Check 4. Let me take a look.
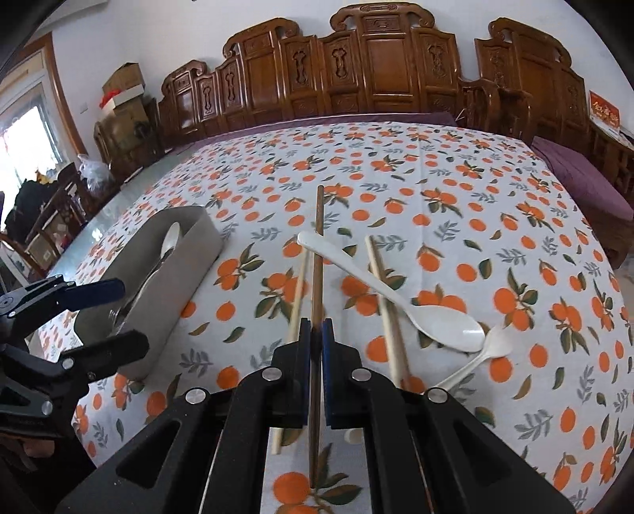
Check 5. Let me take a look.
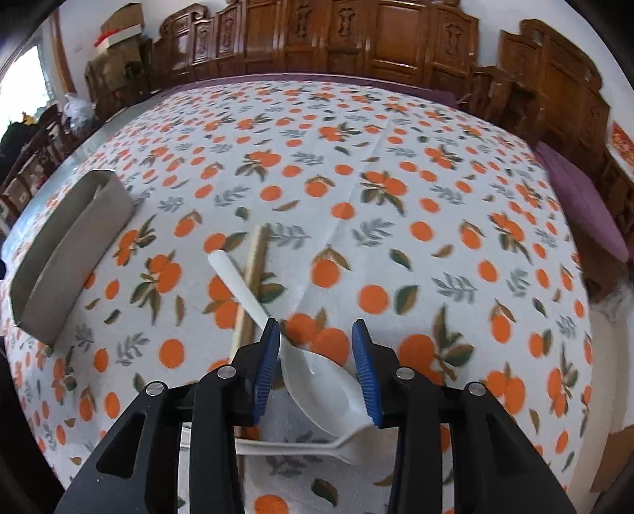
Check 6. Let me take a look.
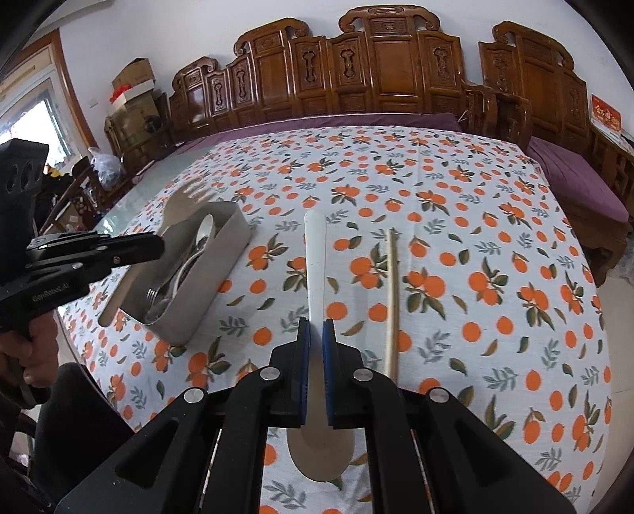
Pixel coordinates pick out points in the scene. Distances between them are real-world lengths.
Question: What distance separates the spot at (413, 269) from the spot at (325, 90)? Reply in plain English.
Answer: The distance of the spot at (413, 269) from the spot at (325, 90) is about 126.2 centimetres.

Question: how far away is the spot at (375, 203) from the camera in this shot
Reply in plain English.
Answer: The spot at (375, 203) appears at a camera distance of 34.6 centimetres.

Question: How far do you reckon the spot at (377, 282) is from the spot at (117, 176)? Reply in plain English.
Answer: The segment joining the spot at (377, 282) and the spot at (117, 176) has a length of 209.6 centimetres.

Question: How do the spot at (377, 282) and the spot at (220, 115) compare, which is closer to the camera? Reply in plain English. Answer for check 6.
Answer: When the spot at (377, 282) and the spot at (220, 115) are compared by distance to the camera, the closer is the spot at (377, 282).

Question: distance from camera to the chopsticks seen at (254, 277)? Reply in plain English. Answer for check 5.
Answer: The camera is separated from the chopsticks seen at (254, 277) by 16.7 centimetres.

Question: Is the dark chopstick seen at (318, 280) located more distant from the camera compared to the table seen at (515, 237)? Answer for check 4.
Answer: nope

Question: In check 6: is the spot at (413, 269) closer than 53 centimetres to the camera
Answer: yep

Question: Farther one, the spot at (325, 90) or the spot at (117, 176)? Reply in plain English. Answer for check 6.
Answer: Given the spot at (325, 90) and the spot at (117, 176), the farther one from the lens is the spot at (117, 176).

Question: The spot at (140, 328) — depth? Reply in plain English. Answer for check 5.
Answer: The estimated depth of the spot at (140, 328) from the camera is 14.8 centimetres.

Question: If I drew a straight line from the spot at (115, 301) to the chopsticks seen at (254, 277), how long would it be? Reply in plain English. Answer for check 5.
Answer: The spot at (115, 301) and the chopsticks seen at (254, 277) sit about 13.6 centimetres from each other.

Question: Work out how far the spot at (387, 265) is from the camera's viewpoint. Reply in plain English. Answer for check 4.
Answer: The estimated depth of the spot at (387, 265) from the camera is 21.7 centimetres.

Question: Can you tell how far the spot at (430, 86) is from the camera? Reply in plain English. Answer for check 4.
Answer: The depth of the spot at (430, 86) is 81.6 centimetres.

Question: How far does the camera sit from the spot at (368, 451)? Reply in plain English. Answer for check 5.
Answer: The camera is separated from the spot at (368, 451) by 10.5 centimetres.

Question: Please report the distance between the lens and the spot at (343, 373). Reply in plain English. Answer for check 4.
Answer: The spot at (343, 373) sits 8.2 centimetres from the camera.

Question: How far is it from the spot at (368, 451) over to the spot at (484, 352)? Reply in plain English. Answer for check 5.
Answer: The 3D distance between the spot at (368, 451) and the spot at (484, 352) comes to 10.0 centimetres.

